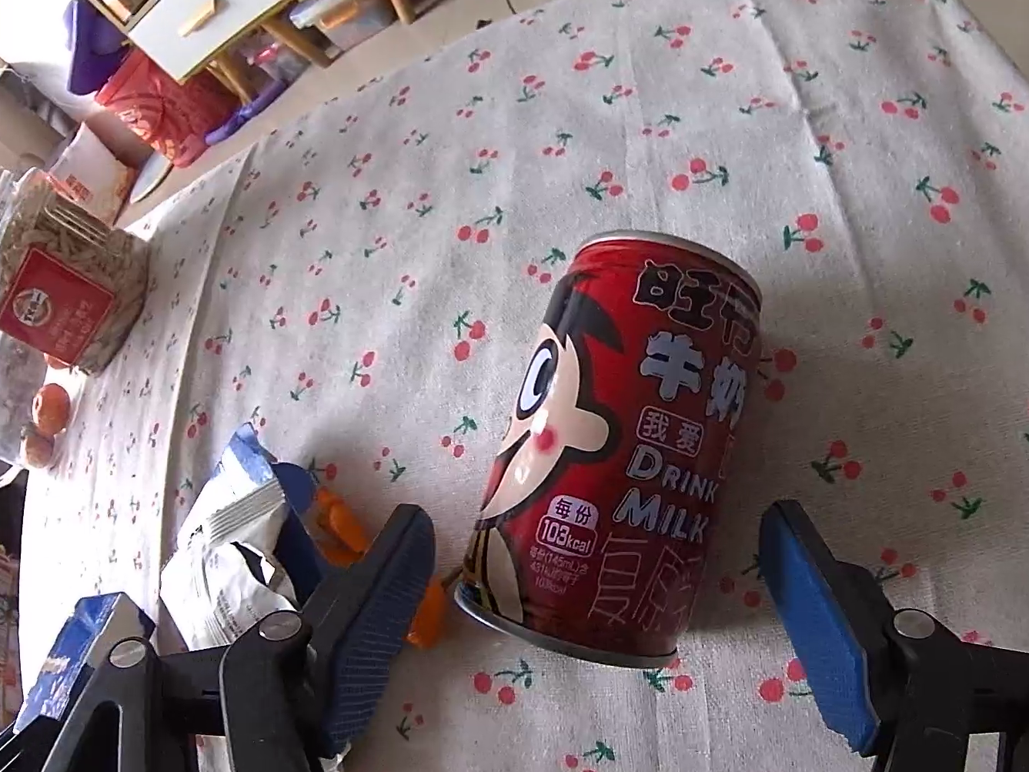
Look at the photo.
(1) Tell me how wide the red milk can at column 622, row 445 is.
Solution: 45 mm
(2) How far does the red milk can at column 622, row 445 lie from the point of view of this shot?
Solution: 97 mm
